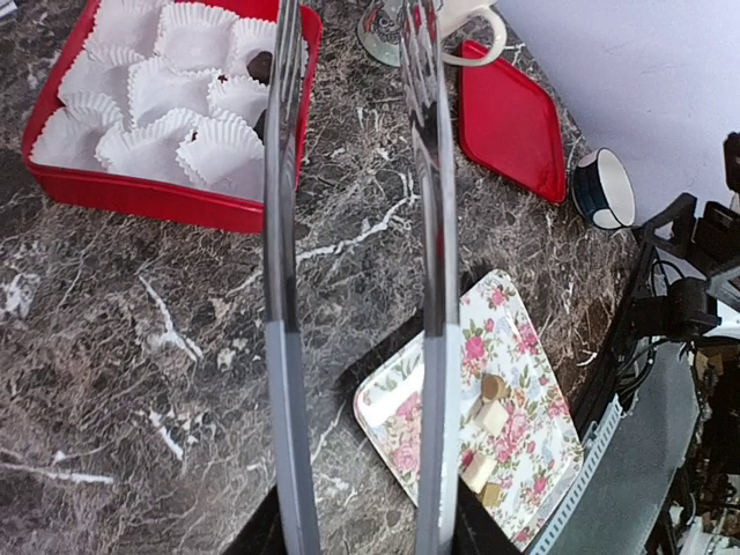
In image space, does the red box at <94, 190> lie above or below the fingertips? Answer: Above.
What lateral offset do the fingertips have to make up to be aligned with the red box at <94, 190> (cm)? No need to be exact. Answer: 17 centimetres to the left.
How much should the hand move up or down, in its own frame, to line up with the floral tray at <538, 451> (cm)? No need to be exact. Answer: 25 centimetres down.
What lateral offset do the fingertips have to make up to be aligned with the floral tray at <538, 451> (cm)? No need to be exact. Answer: 20 centimetres to the right.
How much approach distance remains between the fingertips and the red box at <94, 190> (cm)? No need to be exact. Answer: ~14 centimetres.
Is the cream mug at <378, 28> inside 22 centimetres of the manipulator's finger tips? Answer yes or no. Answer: No.
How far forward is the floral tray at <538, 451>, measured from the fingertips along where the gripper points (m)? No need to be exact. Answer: ~0.22 metres.
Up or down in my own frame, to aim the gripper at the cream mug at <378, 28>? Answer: Up.
